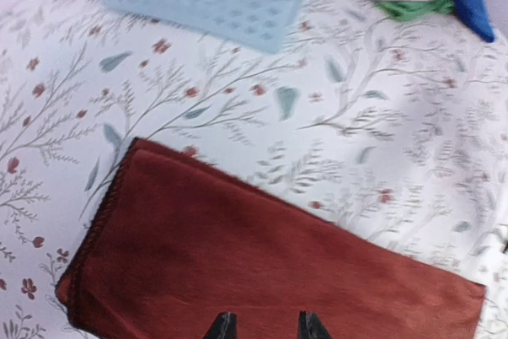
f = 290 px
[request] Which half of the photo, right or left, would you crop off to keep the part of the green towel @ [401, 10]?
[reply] Left.
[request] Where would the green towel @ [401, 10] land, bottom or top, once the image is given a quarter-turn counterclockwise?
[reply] Top.
